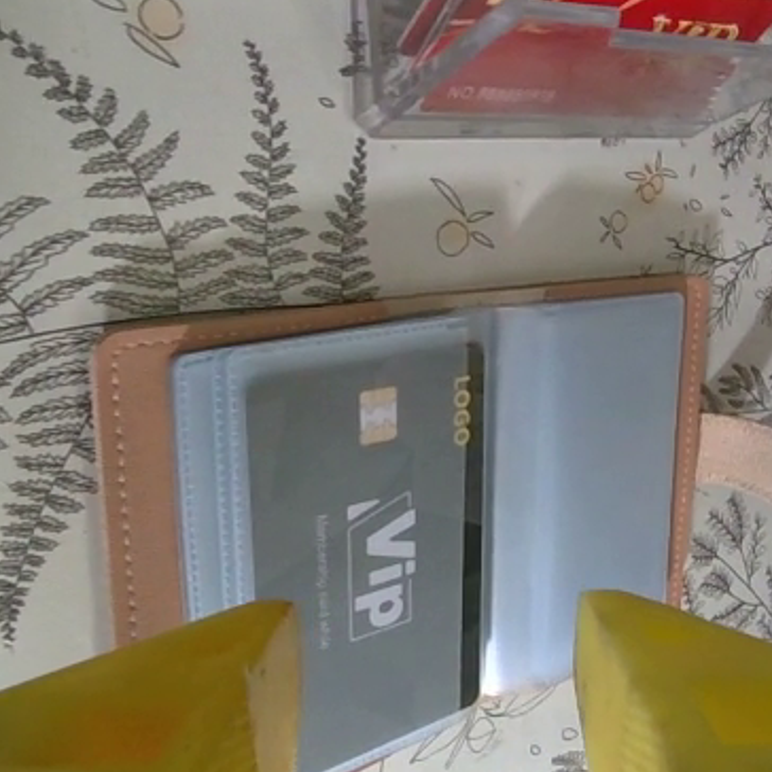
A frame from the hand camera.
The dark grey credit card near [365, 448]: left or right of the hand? Left, as far as I can tell.
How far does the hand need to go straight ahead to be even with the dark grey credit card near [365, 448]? Around 6.7 cm forward.
